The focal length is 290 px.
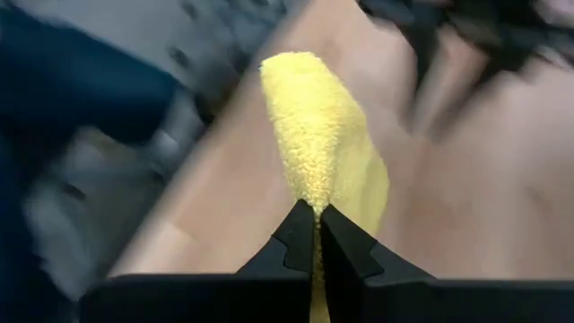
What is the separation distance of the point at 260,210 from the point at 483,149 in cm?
23.5

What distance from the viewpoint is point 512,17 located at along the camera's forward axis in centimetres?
18.4

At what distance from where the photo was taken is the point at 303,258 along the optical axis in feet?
0.210

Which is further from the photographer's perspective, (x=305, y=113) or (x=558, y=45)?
(x=558, y=45)

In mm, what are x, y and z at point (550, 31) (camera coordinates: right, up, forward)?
(162, 80, 177)

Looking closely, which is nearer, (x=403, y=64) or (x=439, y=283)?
(x=439, y=283)

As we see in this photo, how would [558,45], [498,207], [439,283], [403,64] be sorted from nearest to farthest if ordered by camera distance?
[439,283] < [558,45] < [498,207] < [403,64]

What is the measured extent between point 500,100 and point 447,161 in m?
0.113

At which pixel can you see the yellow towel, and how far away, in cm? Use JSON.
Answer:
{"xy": [314, 194], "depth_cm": 10.1}

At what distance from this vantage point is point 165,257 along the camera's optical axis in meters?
0.239

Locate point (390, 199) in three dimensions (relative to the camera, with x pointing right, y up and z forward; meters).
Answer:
(0.096, -0.034, 0.268)

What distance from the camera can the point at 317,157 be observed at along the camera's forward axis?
0.109 metres

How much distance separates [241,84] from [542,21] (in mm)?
255

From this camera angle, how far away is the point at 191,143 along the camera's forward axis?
0.290m

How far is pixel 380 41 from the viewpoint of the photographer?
1.187 feet

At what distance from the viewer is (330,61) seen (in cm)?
34.4

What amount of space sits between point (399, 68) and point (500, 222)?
7.66 inches

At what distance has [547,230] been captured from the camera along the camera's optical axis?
258mm
